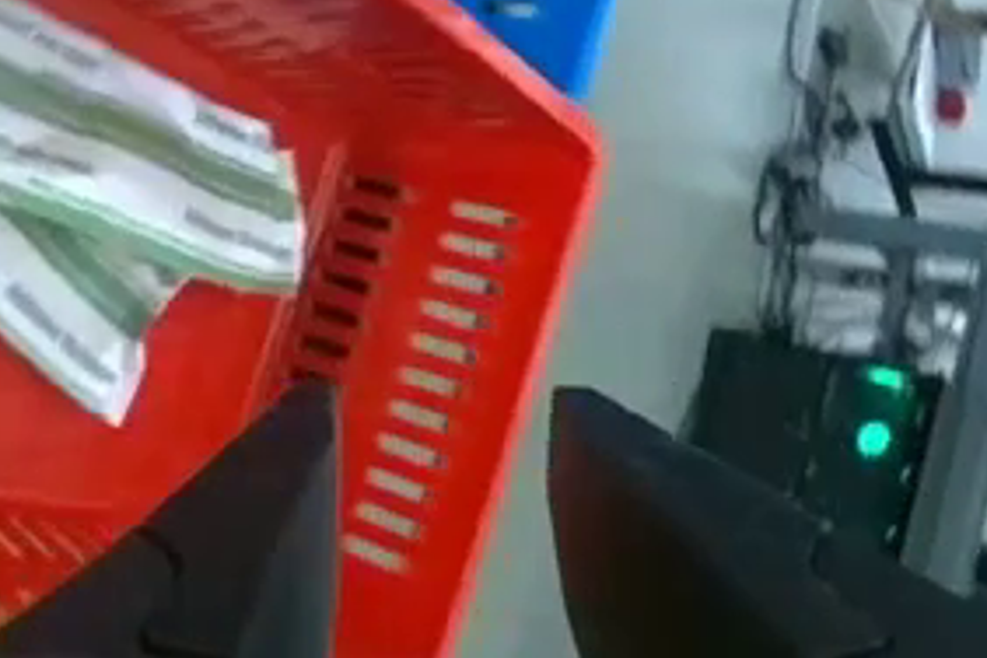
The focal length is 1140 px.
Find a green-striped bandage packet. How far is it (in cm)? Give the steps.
Location: (61, 131)
Edge pixels: (84, 237), (142, 65)
Apparent span = sqrt((142 - 84)^2 + (237 - 65)^2) = 182 px
True span: about 3.2 cm
Distance = focal length * true span / apparent span = 1140 * 3.2 / 182 = 20.0 cm
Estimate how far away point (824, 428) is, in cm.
242.4
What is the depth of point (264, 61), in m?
0.210
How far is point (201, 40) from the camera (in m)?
0.205
